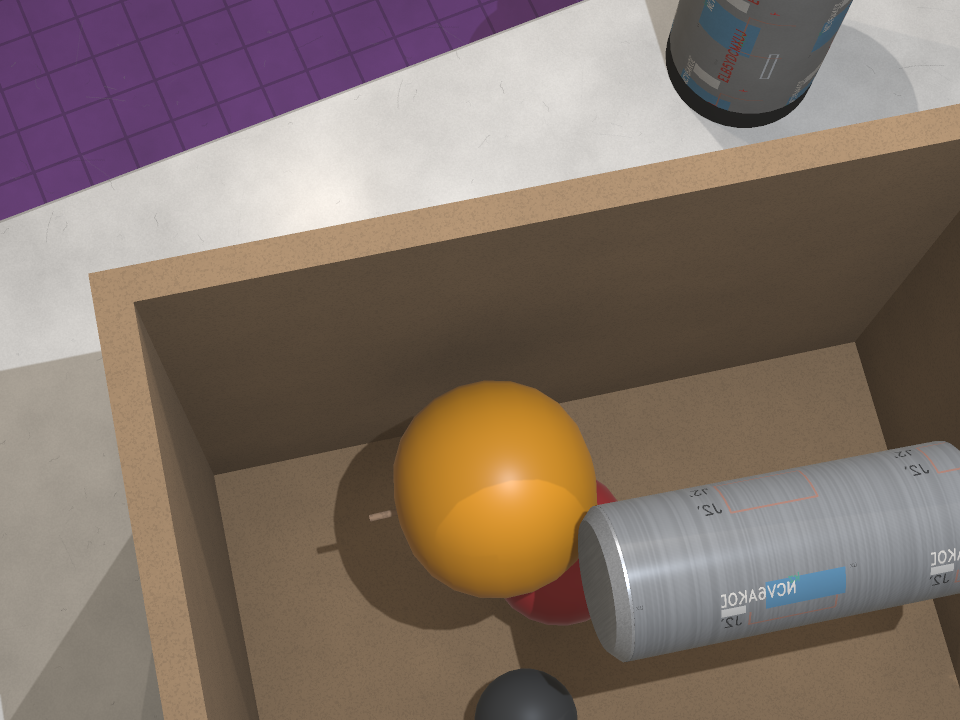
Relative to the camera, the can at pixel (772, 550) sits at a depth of 564 millimetres.
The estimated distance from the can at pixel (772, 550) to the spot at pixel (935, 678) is 174 millimetres.
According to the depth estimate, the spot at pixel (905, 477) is 580 millimetres from the camera.
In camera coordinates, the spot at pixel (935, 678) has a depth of 698 millimetres.
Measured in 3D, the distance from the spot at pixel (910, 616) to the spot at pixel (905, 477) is 145 millimetres.
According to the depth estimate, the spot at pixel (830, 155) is 527 millimetres from the camera.
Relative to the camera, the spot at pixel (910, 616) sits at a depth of 705 millimetres.
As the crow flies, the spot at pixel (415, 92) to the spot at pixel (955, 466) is 308 millimetres.
